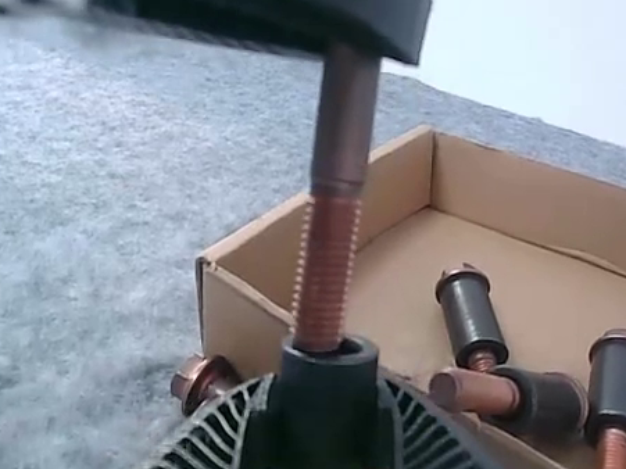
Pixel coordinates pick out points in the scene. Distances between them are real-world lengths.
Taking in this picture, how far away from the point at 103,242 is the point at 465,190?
16.0cm

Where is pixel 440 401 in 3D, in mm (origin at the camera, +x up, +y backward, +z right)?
(-37, -137, 29)

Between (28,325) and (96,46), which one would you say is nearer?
(28,325)

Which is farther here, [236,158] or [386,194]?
[236,158]

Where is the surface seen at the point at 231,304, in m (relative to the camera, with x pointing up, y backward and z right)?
(-0.020, -0.179, -0.023)

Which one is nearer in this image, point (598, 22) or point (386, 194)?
point (386, 194)

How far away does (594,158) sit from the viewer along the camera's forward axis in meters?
0.370

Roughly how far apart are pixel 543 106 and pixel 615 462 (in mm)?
303

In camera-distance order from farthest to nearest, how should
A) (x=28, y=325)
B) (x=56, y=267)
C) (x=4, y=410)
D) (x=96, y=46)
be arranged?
(x=96, y=46) → (x=56, y=267) → (x=28, y=325) → (x=4, y=410)

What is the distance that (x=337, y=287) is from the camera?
0.346 ft

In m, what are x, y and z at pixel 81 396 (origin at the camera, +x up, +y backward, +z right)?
(-0.049, -0.195, -0.070)

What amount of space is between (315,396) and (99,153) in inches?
10.92

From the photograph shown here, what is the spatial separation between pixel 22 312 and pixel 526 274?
0.635 ft

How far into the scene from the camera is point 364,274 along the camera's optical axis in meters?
0.250

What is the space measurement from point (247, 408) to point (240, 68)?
0.408 m

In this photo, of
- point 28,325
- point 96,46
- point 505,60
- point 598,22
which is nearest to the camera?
point 28,325

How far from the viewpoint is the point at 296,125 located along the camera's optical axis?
0.393m

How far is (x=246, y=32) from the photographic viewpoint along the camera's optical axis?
0.317 ft

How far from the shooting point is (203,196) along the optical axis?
311 mm

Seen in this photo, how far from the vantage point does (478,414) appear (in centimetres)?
14.7

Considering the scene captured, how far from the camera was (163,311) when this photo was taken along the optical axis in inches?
9.13

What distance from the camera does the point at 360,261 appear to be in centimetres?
25.7

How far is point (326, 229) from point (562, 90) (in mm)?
357
